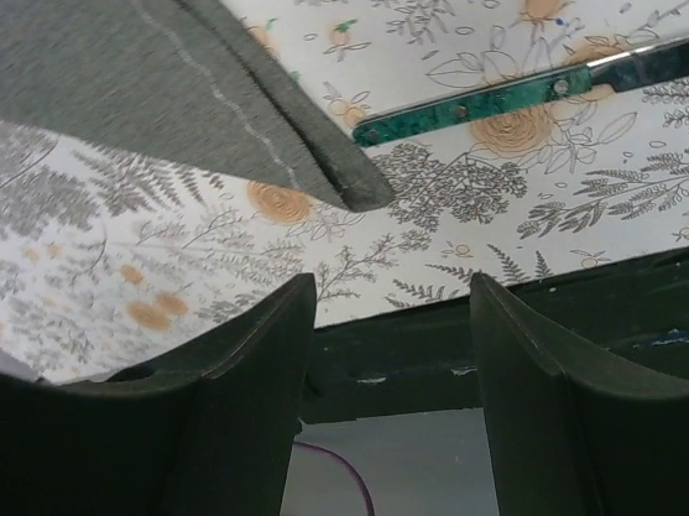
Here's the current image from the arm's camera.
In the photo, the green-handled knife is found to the right of the gripper.
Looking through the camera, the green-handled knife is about 0.197 m away.
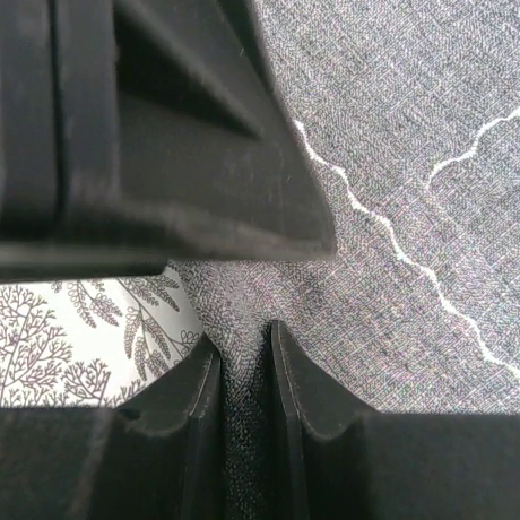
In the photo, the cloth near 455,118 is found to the right of the gripper.
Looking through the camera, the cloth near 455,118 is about 0.158 m away.
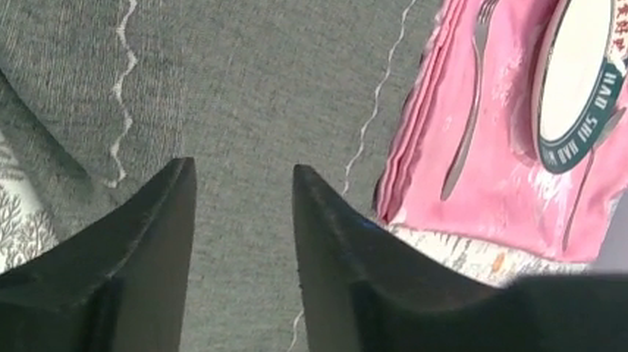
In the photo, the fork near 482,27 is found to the right of the gripper.
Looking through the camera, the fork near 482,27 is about 0.371 m away.
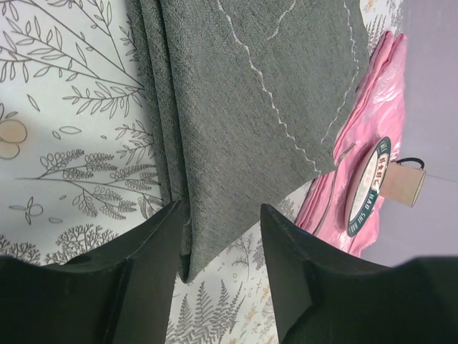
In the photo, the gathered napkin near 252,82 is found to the right of the gripper.
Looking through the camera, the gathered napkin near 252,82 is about 0.200 m away.
